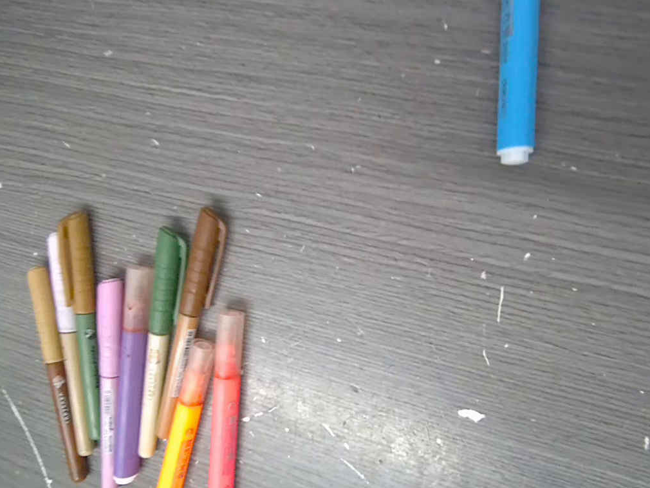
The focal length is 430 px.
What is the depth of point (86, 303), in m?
0.271
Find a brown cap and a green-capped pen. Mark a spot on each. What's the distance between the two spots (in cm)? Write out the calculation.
Brown cap: at (210, 227), depth ≈ 24.0 cm
Green-capped pen: at (171, 246), depth ≈ 24.9 cm
Offset in the image plane ≈ 2.6 cm
Depth offset = 24.9 - 24.0 = 0.9 cm
Distance = sqrt(offset in the image plane^2 + depth offset^2) = sqrt(2.6^2 + 0.9^2) = 2.8 cm
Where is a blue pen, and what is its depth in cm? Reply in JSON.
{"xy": [510, 144], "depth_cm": 19.2}
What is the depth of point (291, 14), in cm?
22.3
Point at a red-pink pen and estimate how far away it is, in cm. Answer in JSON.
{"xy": [227, 372], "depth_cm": 25.1}
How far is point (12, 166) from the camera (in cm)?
28.6
